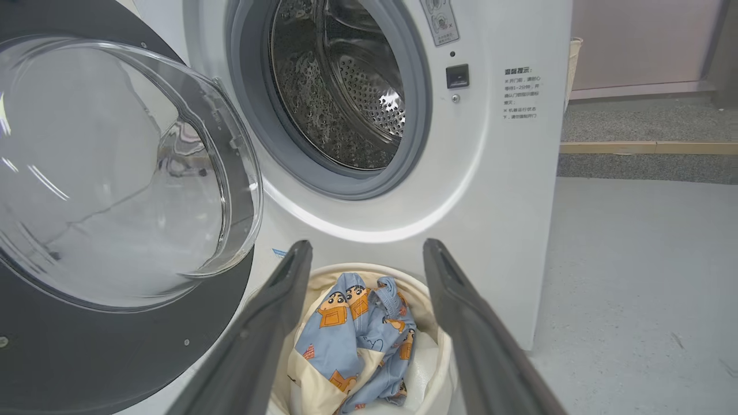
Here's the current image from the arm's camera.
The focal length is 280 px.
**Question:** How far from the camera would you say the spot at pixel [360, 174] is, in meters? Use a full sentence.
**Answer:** The distance between the lens and the spot at pixel [360, 174] is 0.522 m.

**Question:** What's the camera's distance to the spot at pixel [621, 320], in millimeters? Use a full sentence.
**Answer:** The spot at pixel [621, 320] has a depth from the camera of 510 mm.

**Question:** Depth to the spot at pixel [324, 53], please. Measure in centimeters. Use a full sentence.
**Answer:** The spot at pixel [324, 53] appears at a camera distance of 73.5 cm.

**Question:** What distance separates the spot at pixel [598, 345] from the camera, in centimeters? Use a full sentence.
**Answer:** The spot at pixel [598, 345] has a depth from the camera of 48.8 cm.

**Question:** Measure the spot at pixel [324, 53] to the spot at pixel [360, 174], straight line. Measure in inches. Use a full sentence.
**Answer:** A string stretched from the spot at pixel [324, 53] to the spot at pixel [360, 174] would measure 16.2 in.

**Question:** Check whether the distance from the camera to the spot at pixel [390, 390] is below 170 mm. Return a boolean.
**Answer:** false

